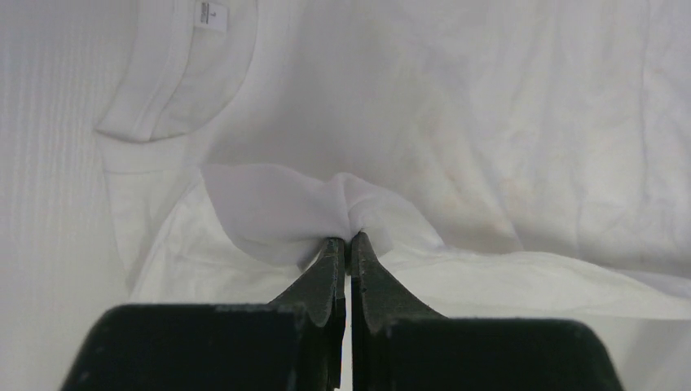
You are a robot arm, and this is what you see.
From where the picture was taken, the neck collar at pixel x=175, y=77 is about 0.200 m away.
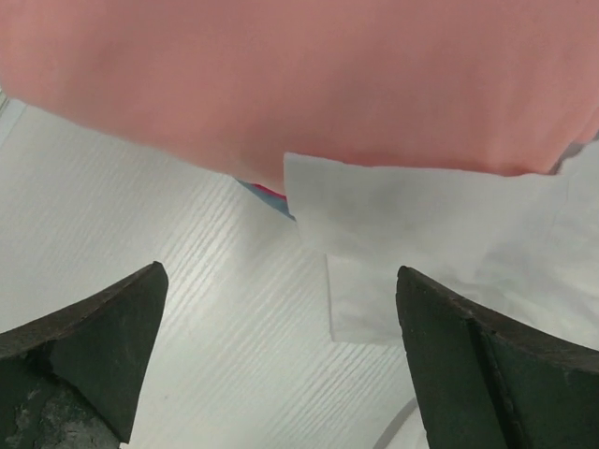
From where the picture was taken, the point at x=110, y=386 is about 0.100 m away.
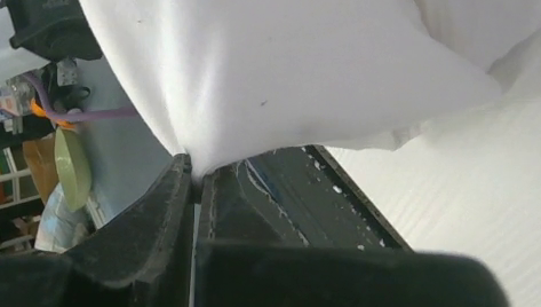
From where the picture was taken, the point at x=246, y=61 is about 0.156 m away.
